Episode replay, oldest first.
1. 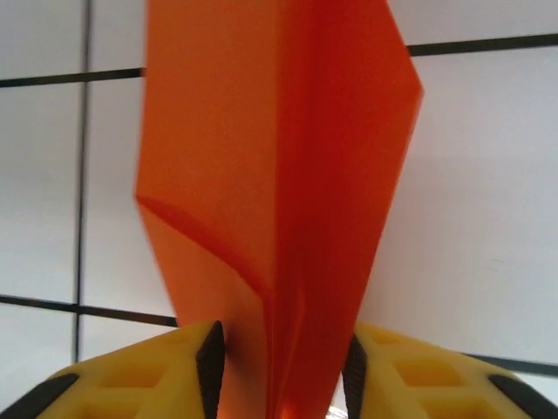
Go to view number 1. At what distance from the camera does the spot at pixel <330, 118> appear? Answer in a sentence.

The scene depth at the spot at pixel <330, 118> is 4.5 in.

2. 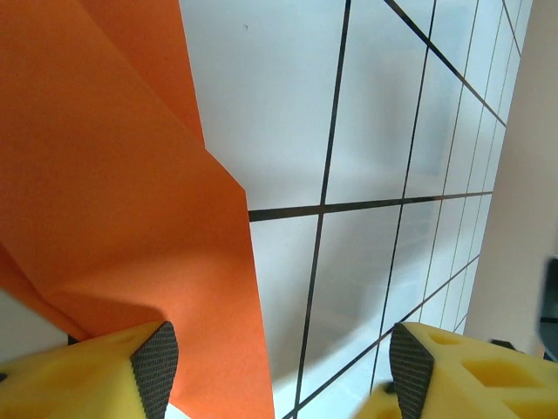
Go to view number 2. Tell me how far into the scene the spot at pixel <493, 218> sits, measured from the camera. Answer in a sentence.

The spot at pixel <493, 218> appears at a camera distance of 23.0 in.

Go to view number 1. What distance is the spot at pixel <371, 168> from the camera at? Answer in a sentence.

The spot at pixel <371, 168> lies at roughly 4.4 in from the camera.

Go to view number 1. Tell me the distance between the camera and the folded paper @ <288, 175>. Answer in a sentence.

From the lens, the folded paper @ <288, 175> is about 4.6 in away.

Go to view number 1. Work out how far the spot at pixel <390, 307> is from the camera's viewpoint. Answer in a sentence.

The distance from the camera to the spot at pixel <390, 307> is 4.5 in.

